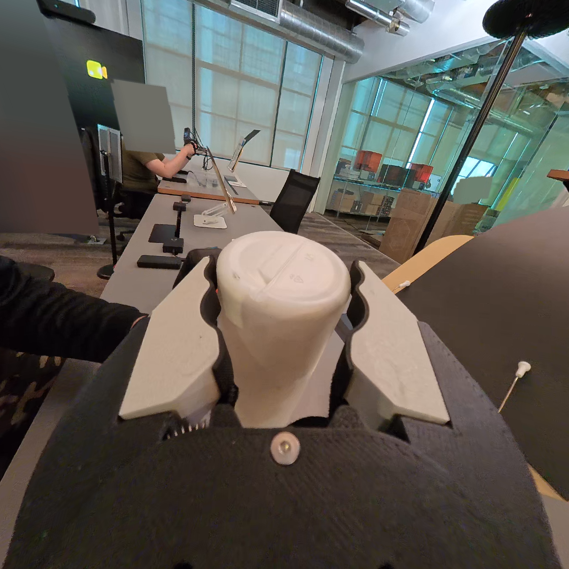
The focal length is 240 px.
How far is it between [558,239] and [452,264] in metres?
0.146

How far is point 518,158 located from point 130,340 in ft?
19.527

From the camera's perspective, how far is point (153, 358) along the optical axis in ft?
0.240

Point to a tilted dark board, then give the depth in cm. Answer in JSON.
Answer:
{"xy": [492, 308], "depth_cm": 33.6}

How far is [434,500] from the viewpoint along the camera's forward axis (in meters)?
0.043

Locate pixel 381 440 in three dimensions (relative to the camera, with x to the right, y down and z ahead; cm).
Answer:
(2.1, 3.3, 5.1)

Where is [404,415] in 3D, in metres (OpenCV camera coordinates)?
(0.030, 0.033, 0.060)

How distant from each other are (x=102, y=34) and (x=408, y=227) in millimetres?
4157

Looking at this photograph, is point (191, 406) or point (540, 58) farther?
point (540, 58)

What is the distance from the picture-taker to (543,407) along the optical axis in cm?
24.9

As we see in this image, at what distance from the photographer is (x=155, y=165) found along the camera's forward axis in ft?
6.177

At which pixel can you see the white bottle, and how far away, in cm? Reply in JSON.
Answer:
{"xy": [283, 308], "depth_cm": 10.5}

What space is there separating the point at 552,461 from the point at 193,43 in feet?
18.807

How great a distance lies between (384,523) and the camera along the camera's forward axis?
0.040m

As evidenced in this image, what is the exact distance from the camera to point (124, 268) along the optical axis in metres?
0.751

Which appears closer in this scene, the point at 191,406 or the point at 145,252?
the point at 191,406

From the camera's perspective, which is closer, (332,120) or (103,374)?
(103,374)

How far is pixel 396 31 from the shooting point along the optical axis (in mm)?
3177

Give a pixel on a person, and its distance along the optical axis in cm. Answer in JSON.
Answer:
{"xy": [141, 172], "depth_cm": 195.5}

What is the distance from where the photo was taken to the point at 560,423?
23.7 centimetres
